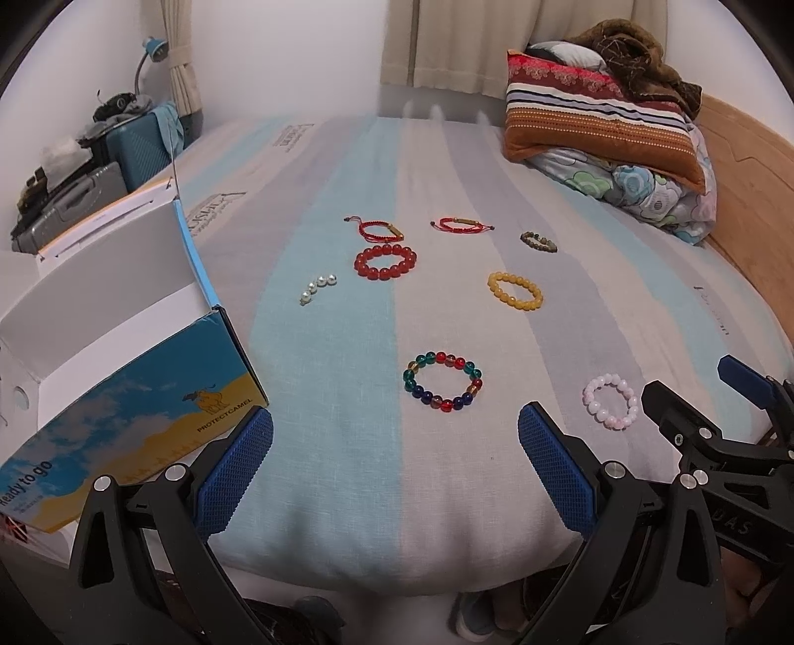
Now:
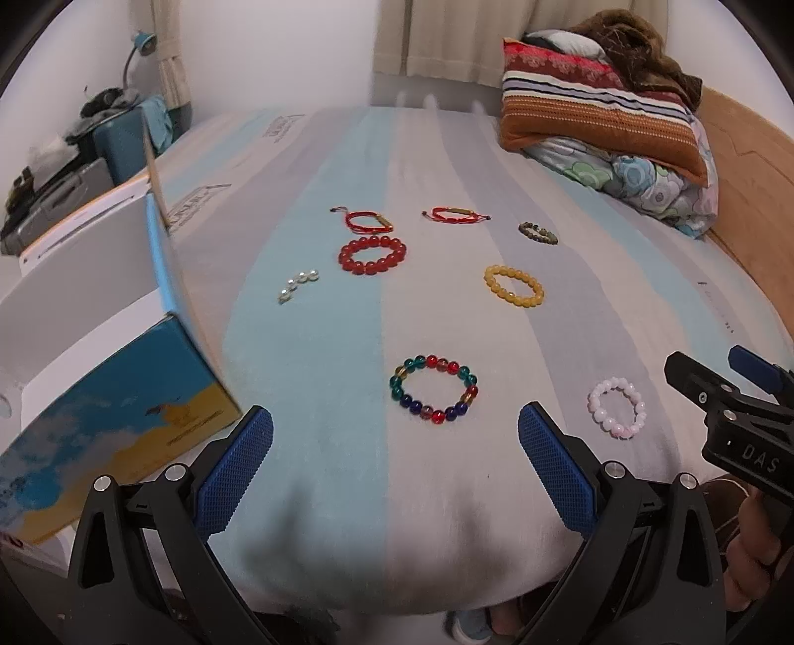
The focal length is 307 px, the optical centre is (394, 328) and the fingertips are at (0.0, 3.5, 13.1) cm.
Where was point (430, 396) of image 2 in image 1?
[439, 388]
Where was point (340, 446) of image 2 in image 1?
[360, 430]
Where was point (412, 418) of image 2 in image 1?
[424, 407]
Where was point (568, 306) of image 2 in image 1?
[567, 309]
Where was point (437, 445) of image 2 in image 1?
[446, 430]
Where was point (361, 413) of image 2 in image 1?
[377, 402]
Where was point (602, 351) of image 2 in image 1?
[598, 350]
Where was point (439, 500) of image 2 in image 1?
[449, 481]
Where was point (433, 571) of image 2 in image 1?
[443, 548]
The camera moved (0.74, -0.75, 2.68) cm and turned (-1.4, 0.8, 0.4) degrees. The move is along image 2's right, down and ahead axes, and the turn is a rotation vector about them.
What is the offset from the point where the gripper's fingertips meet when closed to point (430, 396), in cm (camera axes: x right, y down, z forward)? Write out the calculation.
Same point in image 1: (439, 388)
Lens distortion: small
With the camera's turn undone = (439, 388) rotated by (1.4, -0.8, -0.4) degrees = (435, 380)
Shift in y = 380 - 396 = -16 px
Pixels from centre = 380 - 328 = 52 px
Depth = (focal length * move down - pixels from centre * move ahead) / shift = (307 * (-0.75) - 52 * 2.68) / (-16) = (-230.25 - 139.36) / (-16) = -369.61 / (-16) = 23.1 cm
Right of the camera: about 2.7 cm
Down from the camera: about 5.3 cm
Offset = (right, down, depth) - fingertips = (2.7, 5.3, 23.1) - (0.0, 3.5, 13.1) = (2.7, 1.8, 10.0) cm
Would closing now pinch that exact spot? no
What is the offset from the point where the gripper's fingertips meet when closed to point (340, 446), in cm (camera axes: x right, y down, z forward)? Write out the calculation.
Same point in image 1: (360, 430)
Lens distortion: too large to triangulate
Depth by eye: about 19.1 cm
Right of the camera: about -3.6 cm
Down from the camera: about 7.9 cm
Offset = (right, down, depth) - fingertips = (-3.6, 7.9, 19.1) - (0.0, 3.5, 13.1) = (-3.6, 4.4, 6.0) cm
Would closing now pinch that exact spot? no
